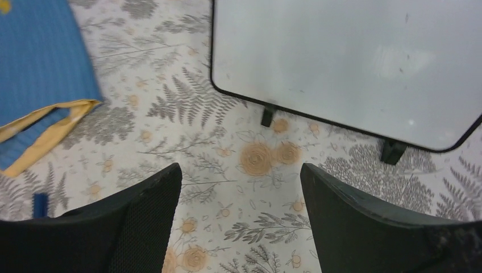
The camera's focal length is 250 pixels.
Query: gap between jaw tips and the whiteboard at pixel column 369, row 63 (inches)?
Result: 7.3
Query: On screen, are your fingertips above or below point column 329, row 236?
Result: above
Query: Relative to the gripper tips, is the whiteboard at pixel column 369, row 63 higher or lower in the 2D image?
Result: higher
